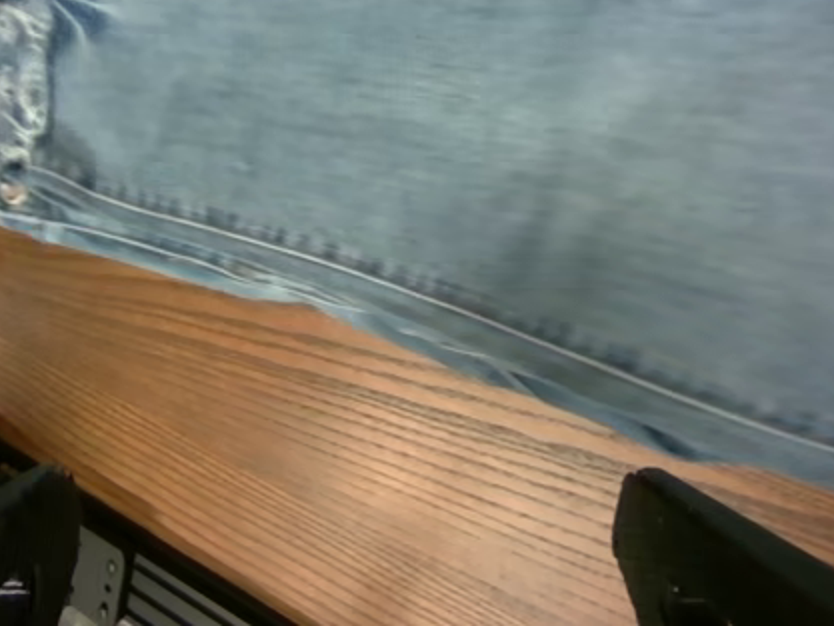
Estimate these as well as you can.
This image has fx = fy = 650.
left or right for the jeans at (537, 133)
right
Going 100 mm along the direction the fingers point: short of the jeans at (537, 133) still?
yes
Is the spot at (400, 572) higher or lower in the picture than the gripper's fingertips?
lower
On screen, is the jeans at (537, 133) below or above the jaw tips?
above
